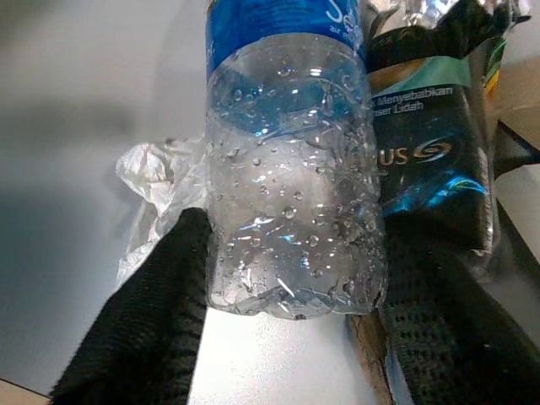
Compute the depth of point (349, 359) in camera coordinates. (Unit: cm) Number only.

12.2

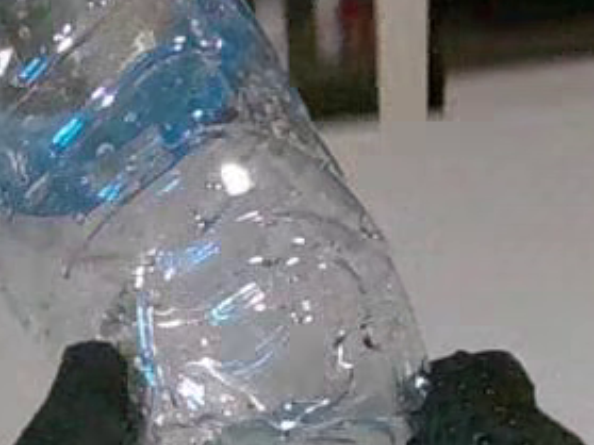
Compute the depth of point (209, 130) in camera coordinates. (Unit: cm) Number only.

11.5

